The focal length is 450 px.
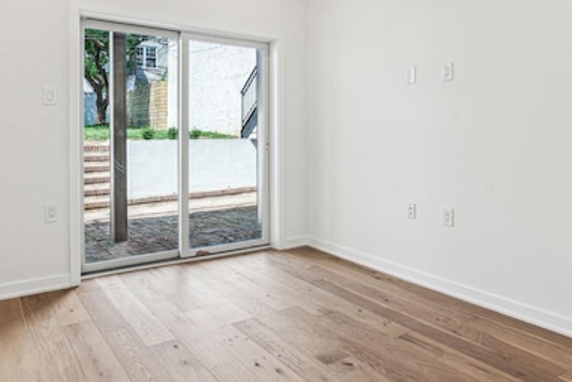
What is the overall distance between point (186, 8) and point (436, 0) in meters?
1.91

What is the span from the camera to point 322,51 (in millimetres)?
4040

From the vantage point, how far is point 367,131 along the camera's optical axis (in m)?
3.68

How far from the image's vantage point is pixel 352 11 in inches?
145

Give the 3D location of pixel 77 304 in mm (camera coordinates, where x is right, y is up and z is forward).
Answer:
(-1309, -698, 2898)

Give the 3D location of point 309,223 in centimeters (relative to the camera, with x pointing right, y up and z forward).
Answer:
(22, -30, 442)

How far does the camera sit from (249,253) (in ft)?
13.4

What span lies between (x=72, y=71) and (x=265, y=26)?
1717mm

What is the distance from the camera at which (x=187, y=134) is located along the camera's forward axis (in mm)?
3741

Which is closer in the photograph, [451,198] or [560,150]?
[560,150]

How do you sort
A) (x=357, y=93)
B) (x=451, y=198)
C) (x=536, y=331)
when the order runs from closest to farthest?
(x=536, y=331), (x=451, y=198), (x=357, y=93)

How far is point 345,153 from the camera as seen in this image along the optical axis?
155 inches

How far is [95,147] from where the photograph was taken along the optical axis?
11.1 ft

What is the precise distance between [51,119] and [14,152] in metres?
0.31

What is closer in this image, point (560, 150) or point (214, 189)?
point (560, 150)

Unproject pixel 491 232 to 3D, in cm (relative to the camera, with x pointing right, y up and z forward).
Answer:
(128, -25, 289)

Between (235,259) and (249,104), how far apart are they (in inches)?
55.2

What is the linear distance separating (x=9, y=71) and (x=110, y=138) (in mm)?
828

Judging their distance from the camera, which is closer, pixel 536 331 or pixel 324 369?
pixel 324 369

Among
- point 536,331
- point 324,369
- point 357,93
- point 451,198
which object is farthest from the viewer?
point 357,93

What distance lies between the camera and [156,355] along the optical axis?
7.50 feet

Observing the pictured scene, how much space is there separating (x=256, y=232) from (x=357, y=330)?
6.24ft

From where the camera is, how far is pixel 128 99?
3.44 meters
